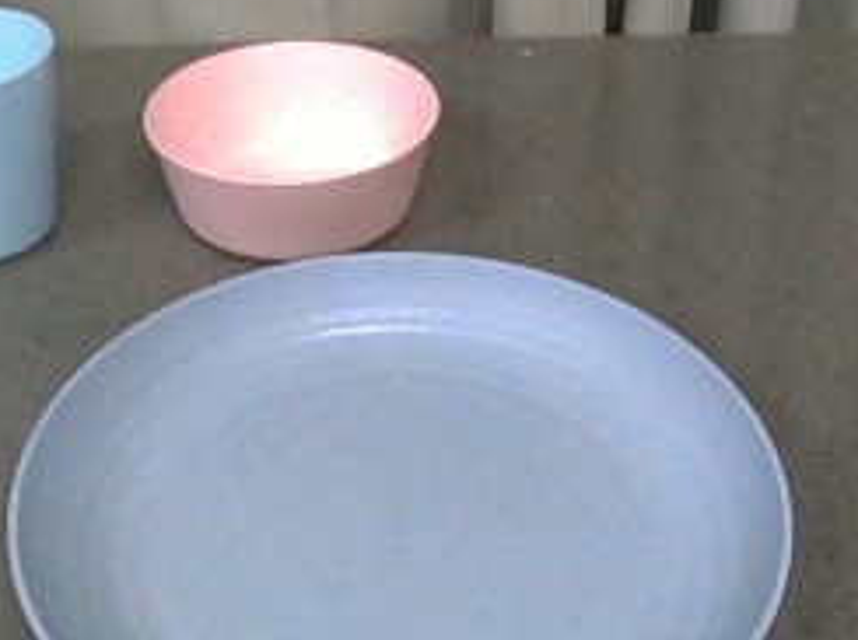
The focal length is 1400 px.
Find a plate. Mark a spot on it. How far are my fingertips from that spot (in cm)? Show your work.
Where the fingertips would meet: pixel (467, 581), depth ~ 10.0 cm
Plate: pixel (393, 533), depth ~ 41.2 cm
Forward = object depth - fingertip depth = 41.2 - 10.0 = 31.2 cm
Right of the fingertips ~ 0.3 cm
Down from the fingertips ~ 5.6 cm
Distance = sqrt(forward**2 + right**2 + down**2) = sqrt(31.2**2 + 0.3**2 + 5.6**2) = 31.7 cm
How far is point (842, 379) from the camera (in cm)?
47.9
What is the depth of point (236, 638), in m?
0.378
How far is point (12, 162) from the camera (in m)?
0.522
